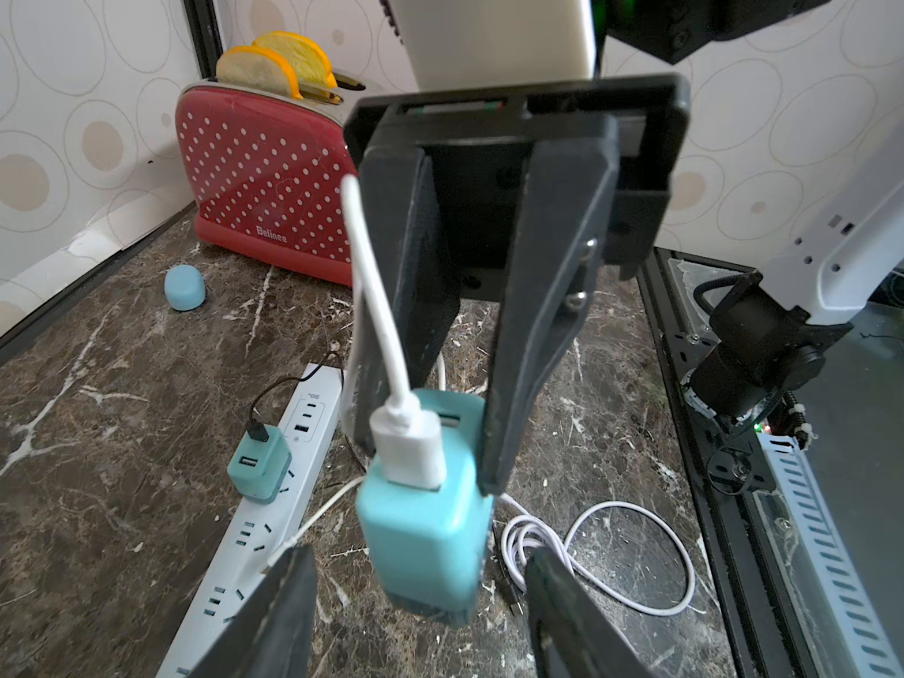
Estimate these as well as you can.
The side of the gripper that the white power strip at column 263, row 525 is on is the left.
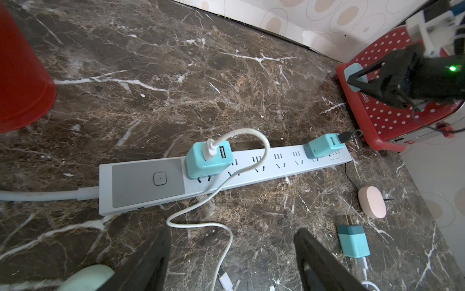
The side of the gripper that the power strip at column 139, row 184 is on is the left.
